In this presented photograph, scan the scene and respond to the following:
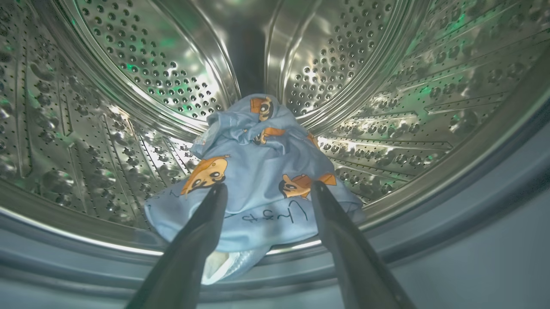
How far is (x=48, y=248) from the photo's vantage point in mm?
118

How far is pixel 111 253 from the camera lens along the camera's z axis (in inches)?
5.52

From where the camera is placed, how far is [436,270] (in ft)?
0.371

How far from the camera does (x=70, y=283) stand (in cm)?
11.6

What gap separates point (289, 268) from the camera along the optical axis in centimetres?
14.1

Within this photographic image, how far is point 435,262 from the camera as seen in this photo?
0.116 meters

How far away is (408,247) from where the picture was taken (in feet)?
0.431

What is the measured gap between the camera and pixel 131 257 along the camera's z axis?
144 millimetres
